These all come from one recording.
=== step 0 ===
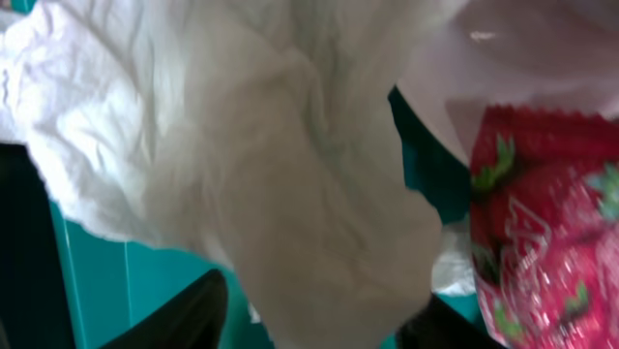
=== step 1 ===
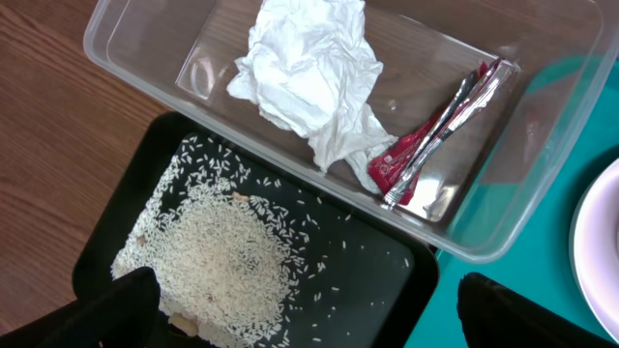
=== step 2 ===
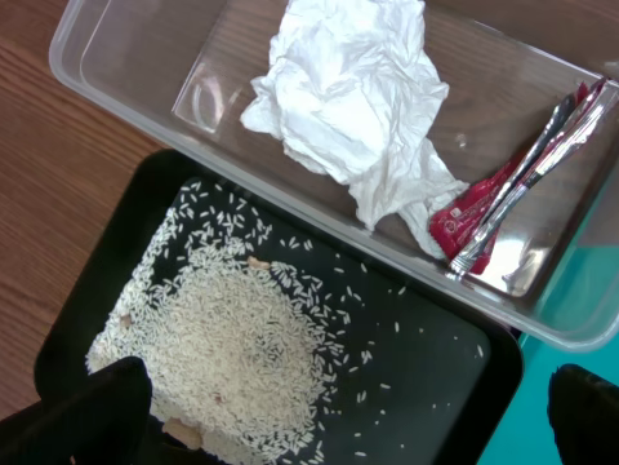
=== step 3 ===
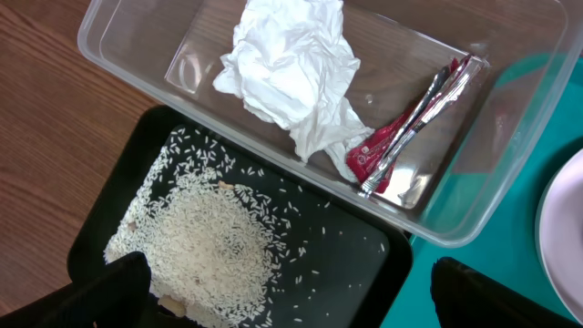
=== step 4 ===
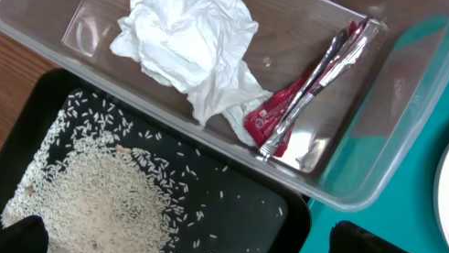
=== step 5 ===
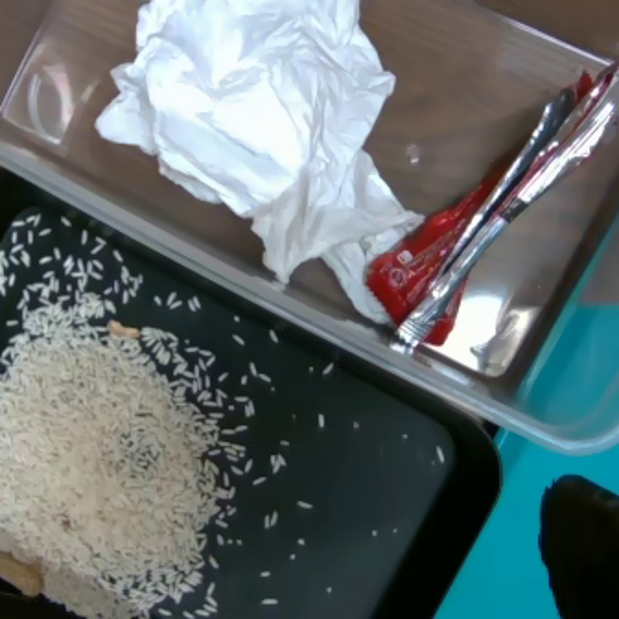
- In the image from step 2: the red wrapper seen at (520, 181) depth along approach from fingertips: 15.6 cm
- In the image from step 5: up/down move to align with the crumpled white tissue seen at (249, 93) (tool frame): 3.3 cm up
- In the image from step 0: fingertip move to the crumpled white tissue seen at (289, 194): 0.5 cm left; 2.8 cm up; 0.7 cm forward
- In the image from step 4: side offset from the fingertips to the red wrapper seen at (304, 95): 9.3 cm right
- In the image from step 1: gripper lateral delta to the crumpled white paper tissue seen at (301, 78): 0.8 cm left
